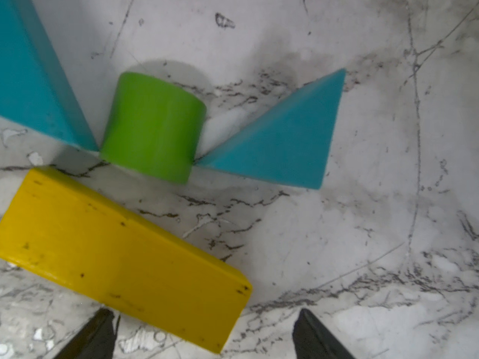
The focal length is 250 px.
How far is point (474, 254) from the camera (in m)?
0.14
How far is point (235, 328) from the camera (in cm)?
11.5
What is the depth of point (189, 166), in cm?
9.8
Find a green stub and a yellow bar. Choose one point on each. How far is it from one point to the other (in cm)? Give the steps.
Green stub: pixel (158, 115), depth: about 8.6 cm
Yellow bar: pixel (65, 234), depth: about 8.3 cm
Difference across the image: about 4.8 cm
Depth difference = 8.6 - 8.3 = 0.3 cm
Straight-line distance = sqrt(difference across the image^2 + depth difference^2) = sqrt(4.8^2 + 0.3^2) = 4.8 cm
